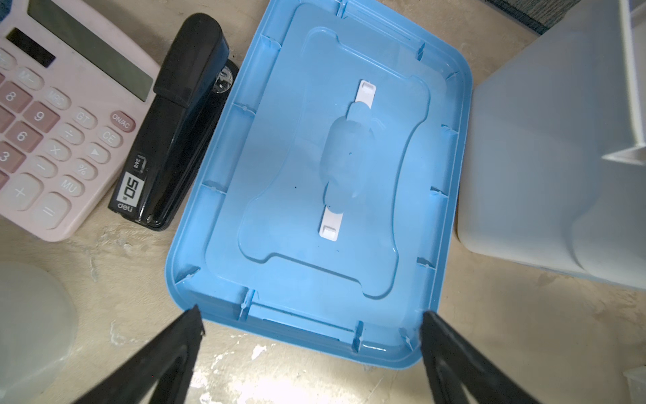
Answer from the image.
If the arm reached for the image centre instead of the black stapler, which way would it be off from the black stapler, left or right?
Right
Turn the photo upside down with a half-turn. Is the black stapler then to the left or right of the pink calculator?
Left
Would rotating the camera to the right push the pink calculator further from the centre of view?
Yes
